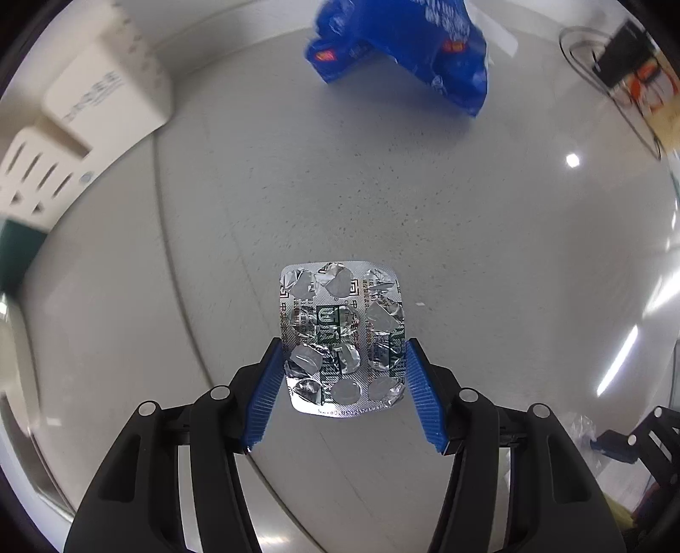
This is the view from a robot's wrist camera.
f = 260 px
Out of the spot at pixel (429, 200) and the spot at pixel (352, 383), which is closer in?
spot at pixel (352, 383)
Depth to the spot at pixel (448, 67), please. I need it in m. Just the number.
0.113
What's the range from the camera to the spot at pixel (355, 429) in m? Just the number.
0.129
how far apart the spot at pixel (355, 429) and the spot at pixel (444, 289)
I need it in m. Just the number.
0.094
If I'm looking through this camera, how far away is the spot at pixel (444, 289) in m? Just the number.
0.141
What distance separates the spot at pixel (429, 200) from the spot at pixel (448, 67) in m? Just the number.
0.092
I want to know how far the spot at pixel (297, 84) is from the spot at pixel (352, 383). I need it in m. Just the number.
0.212
Need depth of the spot at pixel (297, 84) from the camera. I need it in m. Just the number.
0.161
